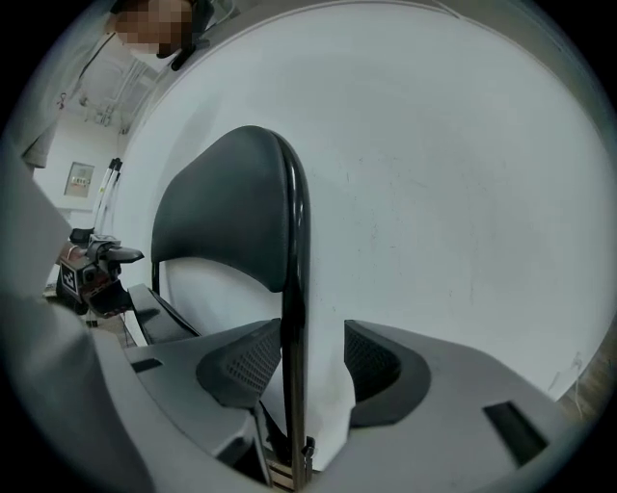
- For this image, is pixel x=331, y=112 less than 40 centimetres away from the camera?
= Yes
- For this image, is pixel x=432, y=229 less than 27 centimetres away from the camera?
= Yes
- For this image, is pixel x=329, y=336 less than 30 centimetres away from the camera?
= Yes
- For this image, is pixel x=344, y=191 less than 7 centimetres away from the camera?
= No
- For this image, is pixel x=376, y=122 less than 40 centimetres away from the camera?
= Yes
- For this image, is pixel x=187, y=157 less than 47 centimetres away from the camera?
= Yes
